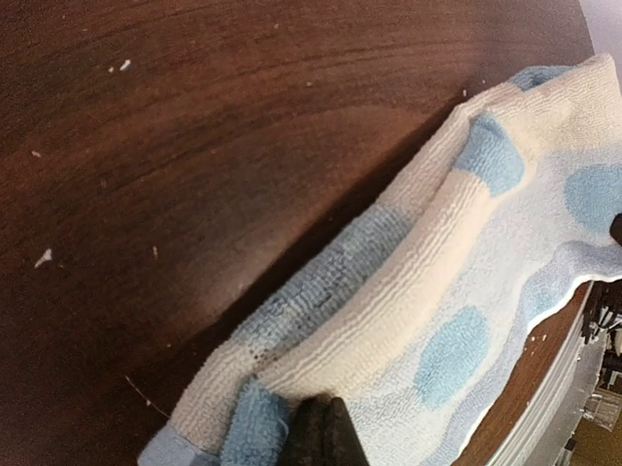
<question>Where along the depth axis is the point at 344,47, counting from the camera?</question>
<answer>0.091 meters.</answer>
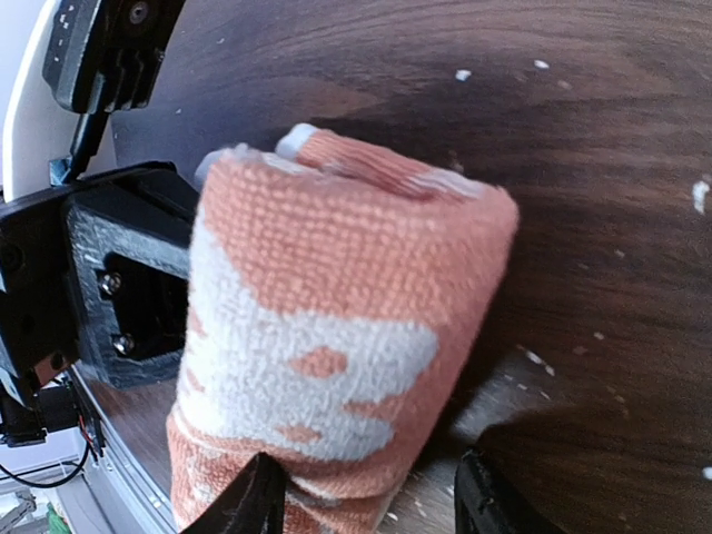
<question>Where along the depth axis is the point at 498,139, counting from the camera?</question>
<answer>0.086 meters.</answer>
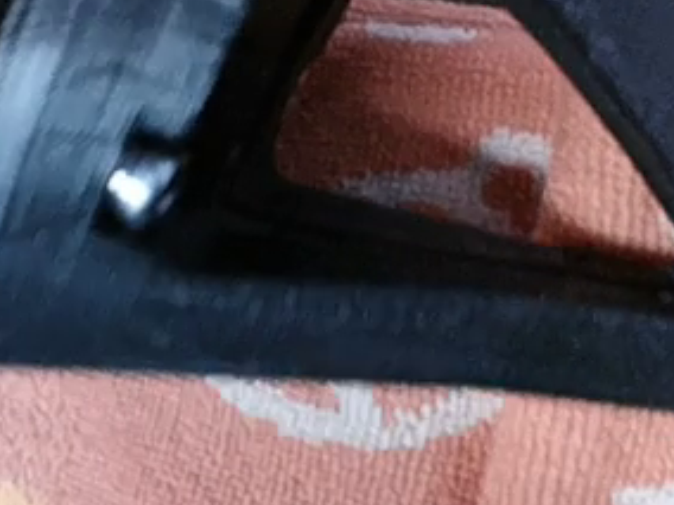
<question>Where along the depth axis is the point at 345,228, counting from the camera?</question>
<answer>0.077 meters.</answer>
